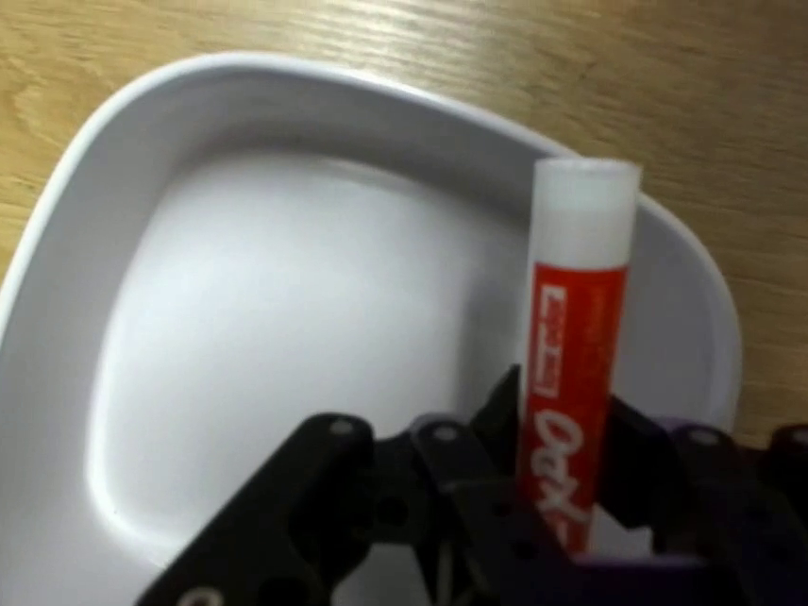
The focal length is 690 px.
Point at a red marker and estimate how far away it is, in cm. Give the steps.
Pixel: (585, 187)
Endpoints: (527, 348), (613, 359)
Apparent size = sqrt((613 - 527)^2 + (359 - 348)^2) = 87 px
True size ≈ 1.6 cm
Depth = focal length * true size / apparent size = 690 * 1.6 / 87 = 12.7 cm
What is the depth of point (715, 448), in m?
0.12
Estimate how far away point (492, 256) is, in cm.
22.4
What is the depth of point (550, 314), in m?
0.13
